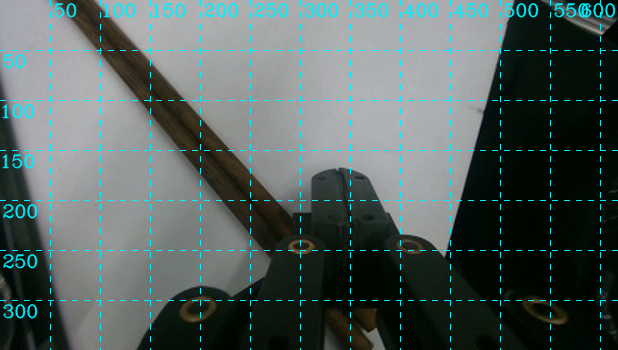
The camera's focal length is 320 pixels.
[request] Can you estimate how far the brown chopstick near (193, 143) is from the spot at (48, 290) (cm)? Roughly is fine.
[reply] 7 cm.
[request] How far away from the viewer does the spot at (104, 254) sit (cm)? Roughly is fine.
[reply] 11 cm.
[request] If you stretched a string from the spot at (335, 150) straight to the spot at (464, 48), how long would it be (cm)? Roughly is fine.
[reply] 8 cm.
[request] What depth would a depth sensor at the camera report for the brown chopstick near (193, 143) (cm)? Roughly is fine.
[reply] 12 cm.
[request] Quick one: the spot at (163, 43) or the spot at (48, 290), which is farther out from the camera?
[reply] The spot at (163, 43).
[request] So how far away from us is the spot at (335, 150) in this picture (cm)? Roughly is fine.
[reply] 13 cm.
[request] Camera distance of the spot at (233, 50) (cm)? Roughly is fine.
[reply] 13 cm.
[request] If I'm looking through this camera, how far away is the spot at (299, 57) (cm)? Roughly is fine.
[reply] 14 cm.
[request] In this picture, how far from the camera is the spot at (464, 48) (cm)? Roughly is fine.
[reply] 14 cm.
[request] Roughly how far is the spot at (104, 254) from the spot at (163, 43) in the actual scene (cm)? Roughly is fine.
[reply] 9 cm.
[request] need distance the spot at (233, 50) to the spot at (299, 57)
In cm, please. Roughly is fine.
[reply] 3 cm.
